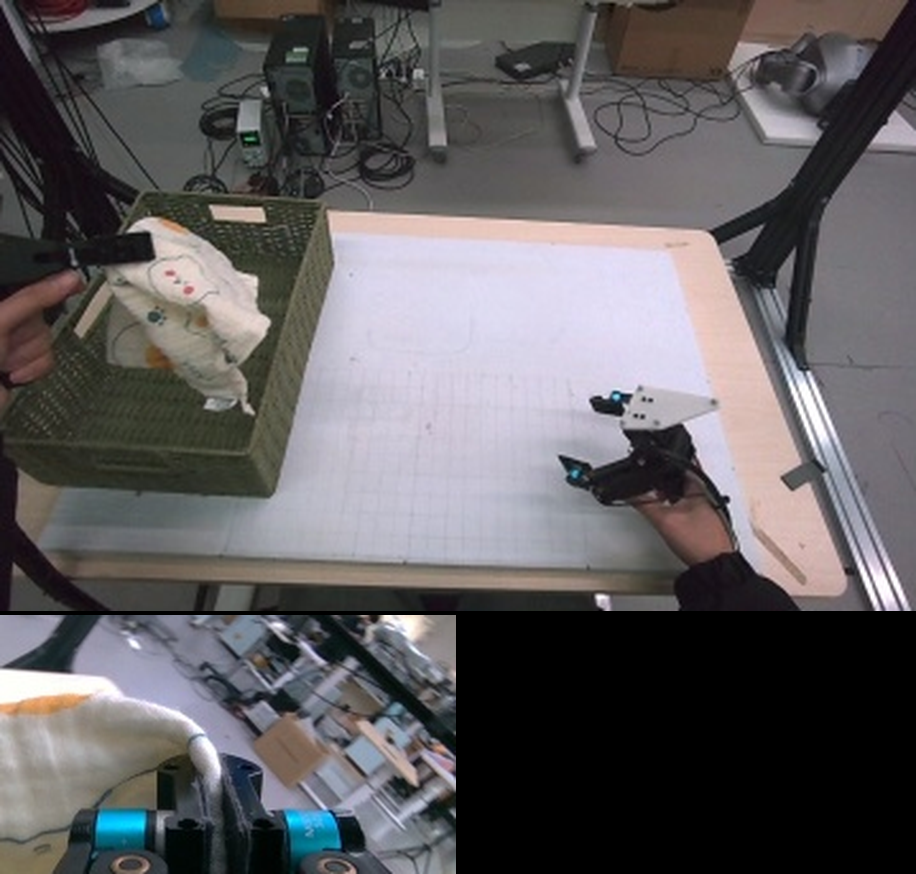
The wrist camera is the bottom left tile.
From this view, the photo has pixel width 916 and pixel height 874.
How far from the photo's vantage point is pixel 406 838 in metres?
4.959

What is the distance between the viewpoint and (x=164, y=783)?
102 mm

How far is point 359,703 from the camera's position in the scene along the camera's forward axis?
461.4 centimetres

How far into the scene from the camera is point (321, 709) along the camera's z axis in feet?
14.000

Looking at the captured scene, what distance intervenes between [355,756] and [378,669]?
3.315 metres

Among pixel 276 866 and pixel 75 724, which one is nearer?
pixel 276 866

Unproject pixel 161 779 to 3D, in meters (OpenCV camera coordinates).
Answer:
(-0.015, 0.008, 0.103)

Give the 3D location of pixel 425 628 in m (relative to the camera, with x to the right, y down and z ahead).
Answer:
(1.829, -1.080, 4.710)

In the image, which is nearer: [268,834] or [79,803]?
[268,834]

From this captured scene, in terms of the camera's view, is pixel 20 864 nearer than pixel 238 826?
No

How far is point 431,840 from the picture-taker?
544.4 centimetres

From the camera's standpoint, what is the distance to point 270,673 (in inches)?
177.64

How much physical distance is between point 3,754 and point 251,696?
4258 millimetres

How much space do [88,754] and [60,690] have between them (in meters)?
0.652

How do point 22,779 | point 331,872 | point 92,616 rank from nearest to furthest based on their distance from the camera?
point 331,872 < point 22,779 < point 92,616

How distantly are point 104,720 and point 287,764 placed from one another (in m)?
3.605

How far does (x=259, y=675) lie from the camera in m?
4.573

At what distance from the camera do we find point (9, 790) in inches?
4.84

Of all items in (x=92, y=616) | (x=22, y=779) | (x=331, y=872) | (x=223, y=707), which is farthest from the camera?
(x=223, y=707)

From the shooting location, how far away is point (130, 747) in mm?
121

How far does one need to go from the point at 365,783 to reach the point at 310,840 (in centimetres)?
445.5

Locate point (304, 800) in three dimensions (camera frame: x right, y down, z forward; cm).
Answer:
(60.3, 46.1, 384.2)

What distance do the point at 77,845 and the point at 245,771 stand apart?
43 mm
